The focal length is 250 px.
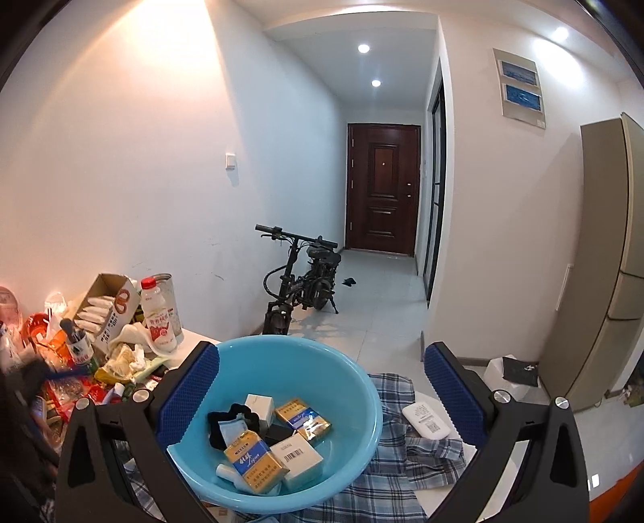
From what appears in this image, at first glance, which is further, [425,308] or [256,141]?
[425,308]

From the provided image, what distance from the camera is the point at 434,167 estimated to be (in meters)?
2.541

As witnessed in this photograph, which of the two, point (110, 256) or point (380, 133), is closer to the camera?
point (110, 256)

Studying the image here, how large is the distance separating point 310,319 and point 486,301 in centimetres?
139.9

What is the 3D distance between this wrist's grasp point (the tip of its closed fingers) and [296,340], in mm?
295

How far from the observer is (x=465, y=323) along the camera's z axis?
4.404 feet

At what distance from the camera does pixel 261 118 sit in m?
1.439

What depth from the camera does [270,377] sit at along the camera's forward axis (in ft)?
1.319

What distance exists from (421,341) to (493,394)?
1.906 meters

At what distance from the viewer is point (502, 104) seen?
0.862m

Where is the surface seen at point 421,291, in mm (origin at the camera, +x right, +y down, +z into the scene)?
(1138, 227, 2672)

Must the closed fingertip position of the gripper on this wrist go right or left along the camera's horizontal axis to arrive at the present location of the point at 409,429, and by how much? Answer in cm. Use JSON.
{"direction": "right", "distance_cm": 14.2}

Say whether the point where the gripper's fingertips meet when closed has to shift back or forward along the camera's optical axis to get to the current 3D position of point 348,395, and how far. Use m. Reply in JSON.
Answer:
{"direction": "forward", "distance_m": 0.200}

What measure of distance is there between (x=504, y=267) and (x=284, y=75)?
7.036 feet

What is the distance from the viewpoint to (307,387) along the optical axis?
390mm

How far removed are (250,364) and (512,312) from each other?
1552mm

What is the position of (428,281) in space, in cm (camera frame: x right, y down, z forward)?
(115.5, 11.0, 250.9)

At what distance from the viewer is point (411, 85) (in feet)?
7.266

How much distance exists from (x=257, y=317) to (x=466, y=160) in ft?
5.733

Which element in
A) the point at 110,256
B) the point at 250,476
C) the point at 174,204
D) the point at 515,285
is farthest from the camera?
the point at 515,285

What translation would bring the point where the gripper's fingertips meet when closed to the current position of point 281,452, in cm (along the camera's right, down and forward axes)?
(-5.3, 20.0, 12.6)

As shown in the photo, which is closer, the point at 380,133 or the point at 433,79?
the point at 433,79

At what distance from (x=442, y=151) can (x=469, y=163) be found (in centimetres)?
106.1

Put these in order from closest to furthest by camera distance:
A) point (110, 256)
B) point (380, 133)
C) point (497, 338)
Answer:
point (110, 256) → point (497, 338) → point (380, 133)

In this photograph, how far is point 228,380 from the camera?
0.372 m

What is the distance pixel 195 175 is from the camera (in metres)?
1.041

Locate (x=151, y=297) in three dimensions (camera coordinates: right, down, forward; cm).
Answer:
(-38.7, 6.0, 46.5)
